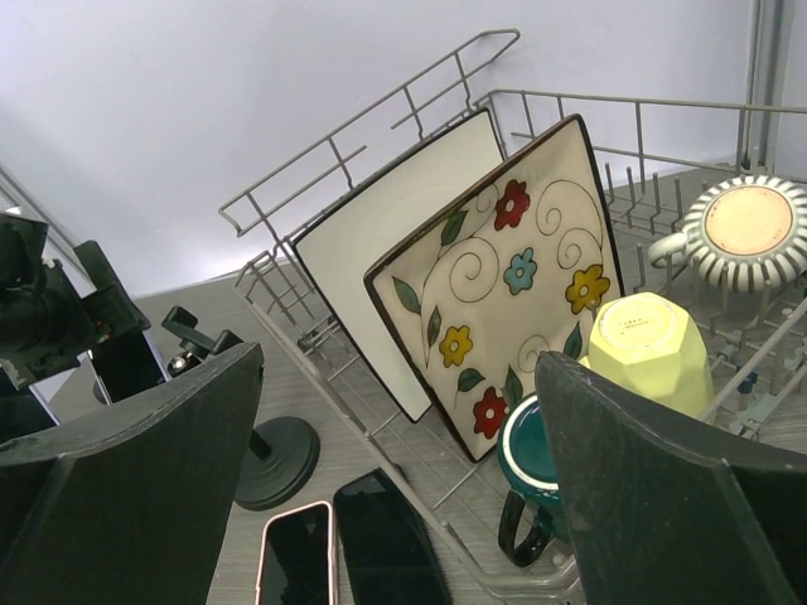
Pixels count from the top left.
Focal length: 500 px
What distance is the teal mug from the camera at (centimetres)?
31.7 cm
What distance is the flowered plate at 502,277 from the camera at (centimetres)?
38.0 cm
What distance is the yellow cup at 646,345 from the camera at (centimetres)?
31.4 cm
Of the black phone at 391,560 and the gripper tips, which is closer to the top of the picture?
the gripper tips
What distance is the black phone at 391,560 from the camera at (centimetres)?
41.6 cm
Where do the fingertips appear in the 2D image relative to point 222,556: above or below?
above
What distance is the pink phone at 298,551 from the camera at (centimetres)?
45.3 cm
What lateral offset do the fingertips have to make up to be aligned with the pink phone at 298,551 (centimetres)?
9.6 cm left
